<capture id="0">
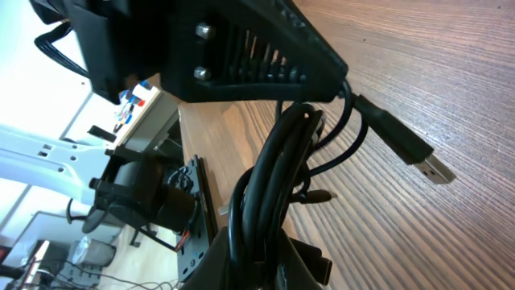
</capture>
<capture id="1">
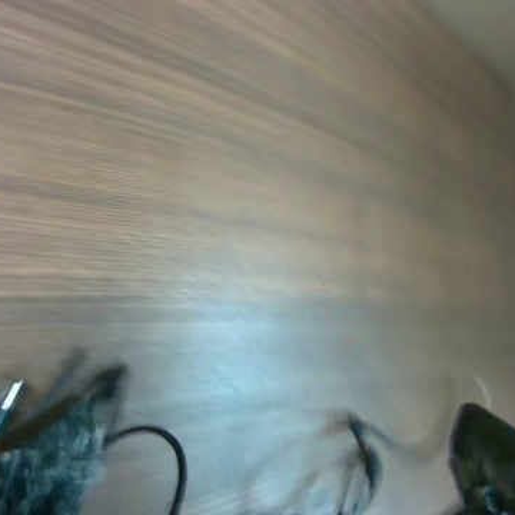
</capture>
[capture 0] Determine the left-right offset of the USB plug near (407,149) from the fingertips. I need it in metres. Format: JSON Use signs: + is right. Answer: {"right_m": 0.061}
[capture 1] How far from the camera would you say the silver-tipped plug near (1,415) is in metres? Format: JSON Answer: {"estimate_m": 0.217}
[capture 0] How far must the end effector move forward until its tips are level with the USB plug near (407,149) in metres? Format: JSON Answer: {"estimate_m": 0.023}
